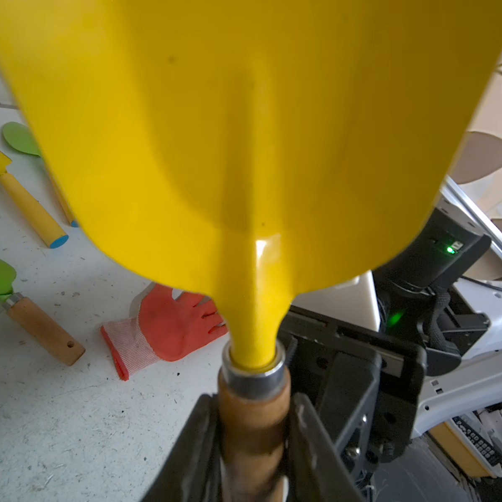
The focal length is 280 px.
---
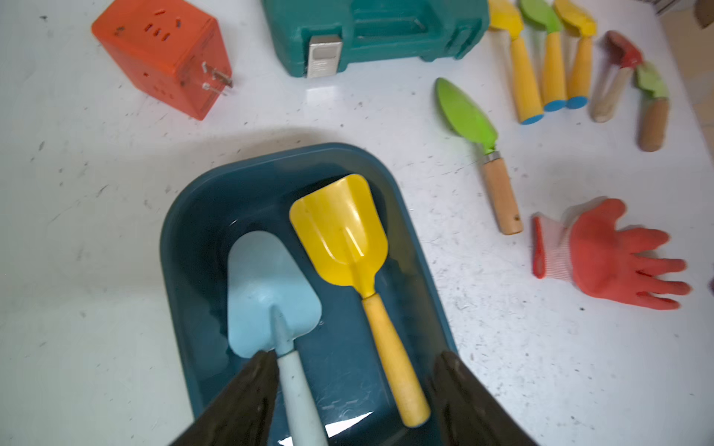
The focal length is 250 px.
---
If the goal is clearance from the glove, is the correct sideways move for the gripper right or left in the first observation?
Right
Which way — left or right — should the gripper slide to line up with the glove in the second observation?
Right
